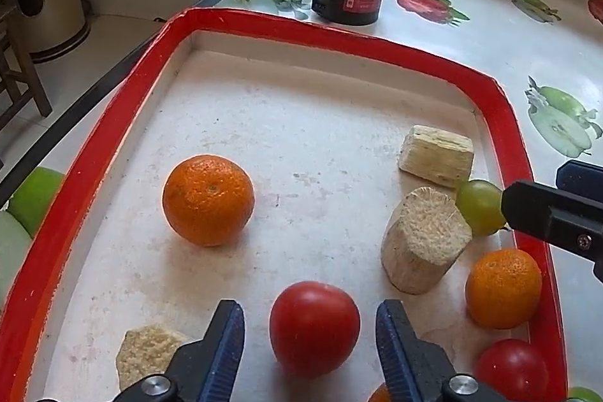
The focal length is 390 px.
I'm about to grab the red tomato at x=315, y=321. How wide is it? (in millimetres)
Approximately 29 millimetres
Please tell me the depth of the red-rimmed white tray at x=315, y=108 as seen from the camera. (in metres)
Approximately 0.217 metres
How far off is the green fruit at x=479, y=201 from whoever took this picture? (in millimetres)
Approximately 176 millimetres
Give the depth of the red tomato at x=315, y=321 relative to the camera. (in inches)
Approximately 4.7 inches
